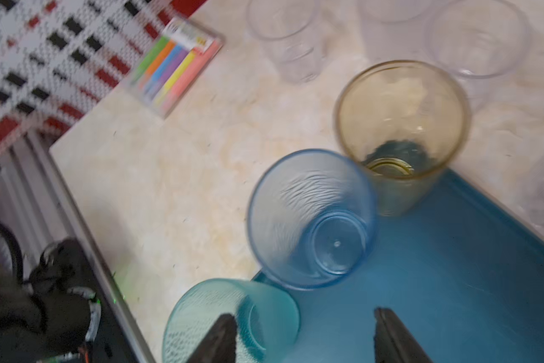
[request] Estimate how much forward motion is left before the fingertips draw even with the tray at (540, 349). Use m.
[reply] 0.095m
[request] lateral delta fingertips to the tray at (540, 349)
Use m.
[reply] Right: 0.204m
